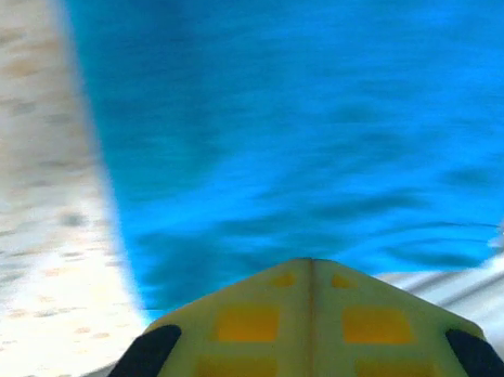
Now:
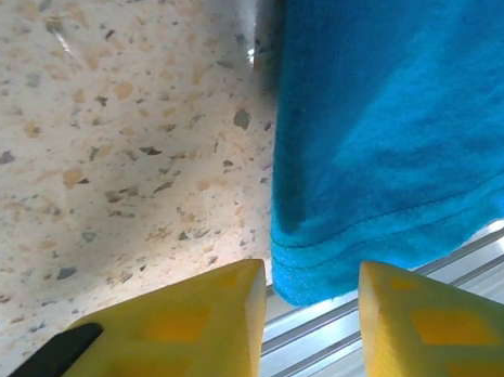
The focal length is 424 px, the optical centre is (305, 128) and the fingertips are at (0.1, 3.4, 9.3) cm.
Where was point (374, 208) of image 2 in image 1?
[227, 270]
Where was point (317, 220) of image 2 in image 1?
[169, 284]
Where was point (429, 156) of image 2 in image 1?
[278, 224]
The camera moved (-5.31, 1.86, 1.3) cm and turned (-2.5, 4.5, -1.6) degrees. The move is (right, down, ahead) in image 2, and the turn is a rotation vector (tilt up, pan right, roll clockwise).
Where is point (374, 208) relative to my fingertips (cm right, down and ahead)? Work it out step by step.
Match in image 1: (227, 270)
Lens distortion: small
Without the rotation = (227, 270) rotated by (2.5, -4.5, 1.6) degrees = (190, 249)
Disparity in x = 190 - 374 = -184 px
Pixels from centre = 190 - 305 = -115 px
Depth = (focal length · move right - pixels from centre · move ahead) / disparity = (424 · (-5.31) - (-115) · 1.3) / (-184) = (-2251.44 - (-149.5)) / (-184) = -2101.94 / (-184) = 11.4 cm
Right of the camera = (x - centre x) · depth / focal length = (374 - 305) · 11.4 / 424 = 1.9 cm
Down from the camera = (y - centre y) · depth / focal length = (208 - 128) · 11.4 / 424 = 2.2 cm
Offset = (right, down, depth) - fingertips = (1.9, 2.2, 11.4) - (0.1, 3.4, 9.3) = (1.8, -1.2, 2.1) cm
Would the fingertips close on that exact spot? no
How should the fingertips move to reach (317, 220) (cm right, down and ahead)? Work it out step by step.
Match in image 1: (169, 284)
Lens distortion: small
Without the rotation = (169, 284) rotated by (2.5, -4.5, 1.6) degrees = (129, 263)
Disparity in x = 129 - 317 = -188 px
Pixels from centre = 129 - 305 = -176 px
Depth = (focal length · move right - pixels from centre · move ahead) / disparity = (424 · (-5.31) - (-176) · 1.3) / (-188) = (-2251.44 - (-228.8)) / (-188) = -2022.64 / (-188) = 10.8 cm
Right of the camera = (x - centre x) · depth / focal length = (317 - 305) · 10.8 / 424 = 0.3 cm
Down from the camera = (y - centre y) · depth / focal length = (220 - 128) · 10.8 / 424 = 2.3 cm
Offset = (right, down, depth) - fingertips = (0.3, 2.3, 10.8) - (0.1, 3.4, 9.3) = (0.2, -1.1, 1.5) cm
Would the fingertips close on that exact spot? no
